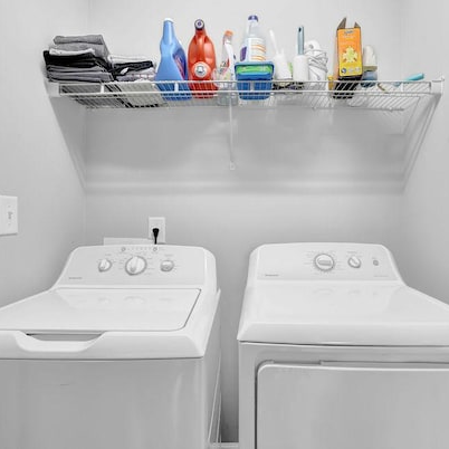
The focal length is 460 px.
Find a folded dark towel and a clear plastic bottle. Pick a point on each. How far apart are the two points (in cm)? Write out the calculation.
Folded dark towel: at (75, 60), depth: about 149.5 cm
Clear plastic bottle: at (227, 70), depth: about 158.0 cm
Difference across the image: about 49.7 cm
Depth difference = 158.0 - 149.5 = 8.5 cm
Total distance = sqrt(difference across the image^2 + depth difference^2) = sqrt(49.7^2 + 8.5^2) = 50.4 cm
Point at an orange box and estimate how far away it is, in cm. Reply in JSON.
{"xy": [349, 51], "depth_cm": 150.8}
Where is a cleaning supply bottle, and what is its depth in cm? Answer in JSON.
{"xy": [172, 65], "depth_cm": 150.6}
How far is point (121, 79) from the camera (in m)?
1.562
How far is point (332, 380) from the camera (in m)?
1.006
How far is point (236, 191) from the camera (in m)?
1.796
